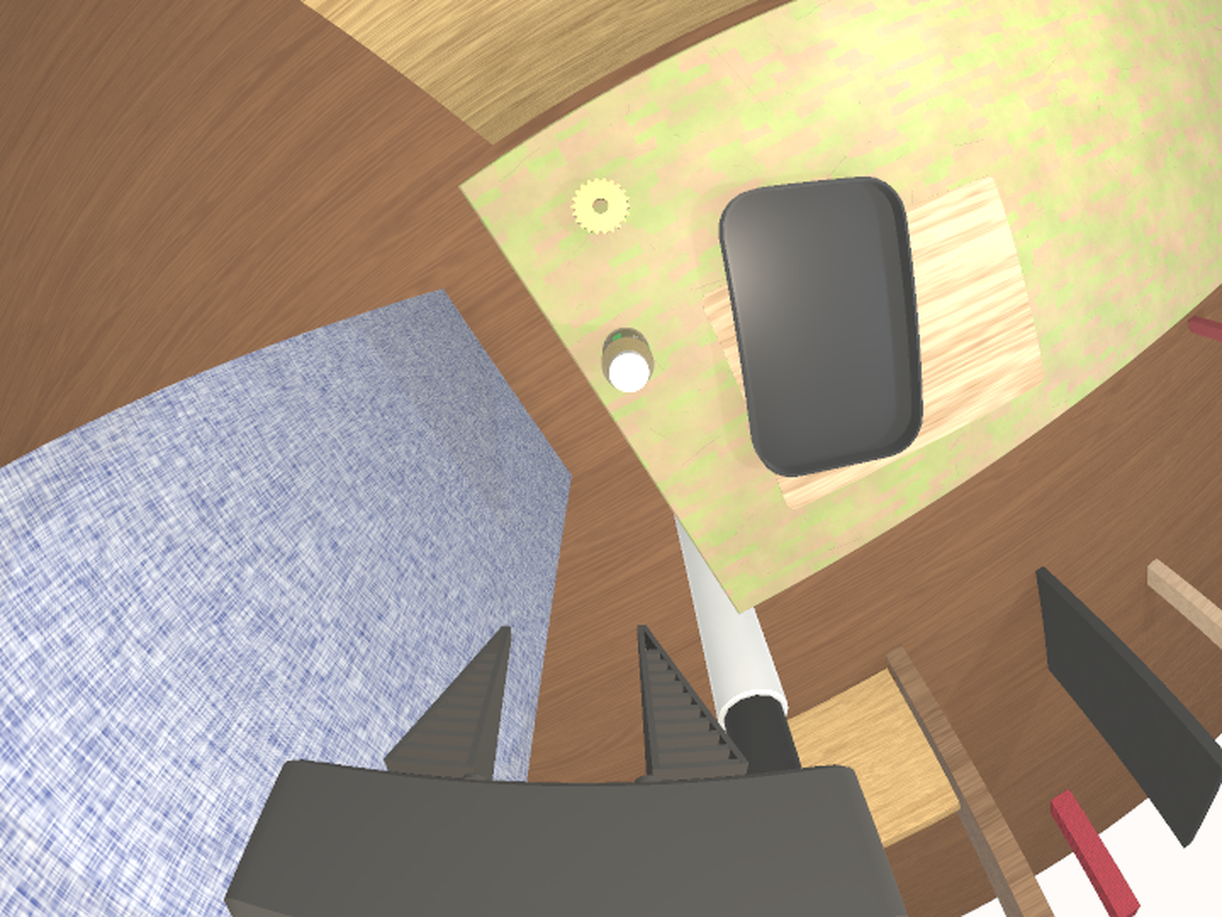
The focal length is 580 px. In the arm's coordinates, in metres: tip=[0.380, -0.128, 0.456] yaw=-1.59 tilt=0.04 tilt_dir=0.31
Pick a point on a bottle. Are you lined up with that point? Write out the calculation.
Bottle: pixel (627, 359)
Where the gripper would land: (598, 362)
Gap right in the image ≈ 0.023 m
Gap up in the image ≈ 0.022 m
Image right, in the arm's axes = (cos(yaw), sin(yaw)) = (cos(-1.59), sin(-1.59)) = (-0.019, -1.000)
Image up, in the arm's axes = (-sin(yaw), cos(yaw)) = (1.000, -0.019)
Move = gap right × image right + gap up × image up = 0.023 × (-0.019, -1.000) + 0.022 × (1.000, -0.019) = (0.022, -0.023) m
New position = tip + move = (0.380, -0.128) + (0.022, -0.023) = (0.402, -0.151) m
Distance to move = √(0.022² + (-0.023)²) = 0.032 m
Lined up (within 0.02 m)? 0.032 ≥ 0.02, so no
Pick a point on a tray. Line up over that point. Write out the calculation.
Tray: pixel (825, 321)
Where the gripper would land: (598, 362)
Gap right in the image ≈ 0.212 m
Gap up in the image ≈ 0.042 m
Image right, in the arm's axes = (cos(yaw), sin(yaw)) = (cos(-1.59), sin(-1.59)) = (-0.019, -1.000)
Image up, in the arm's axes = (-sin(yaw), cos(yaw)) = (1.000, -0.019)
Move = gap right × image right + gap up × image up = 0.212 × (-0.019, -1.000) + 0.042 × (1.000, -0.019) = (0.038, -0.213) m
New position = tip + move = (0.380, -0.128) + (0.038, -0.213) = (0.418, -0.341) m
Distance to move = √(0.038² + (-0.213)²) = 0.216 m
Lined up to begin with (within 0.02 m)? 0.216 ≥ 0.02, so no
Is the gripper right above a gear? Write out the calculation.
Gear: pixel (599, 194)
Where the gripper would land: (598, 362)
Gap right in the image ≈ 0.003 m
Gap up in the image ≈ 0.151 m
Image right, in the arm's axes = (cos(yaw), sin(yaw)) = (cos(-1.59), sin(-1.59)) = (-0.019, -1.000)
Image up, in the arm's axes = (-sin(yaw), cos(yaw)) = (1.000, -0.019)
Move = gap right × image right + gap up × image up = 0.003 × (-0.019, -1.000) + 0.151 × (1.000, -0.019) = (0.151, -0.006) m
New position = tip + move = (0.380, -0.128) + (0.151, -0.006) = (0.531, -0.134) m
Distance to move = √(0.151² + (-0.006)²) = 0.151 m
Lined up (within 0.02 m)? 0.151 ≥ 0.02, so no
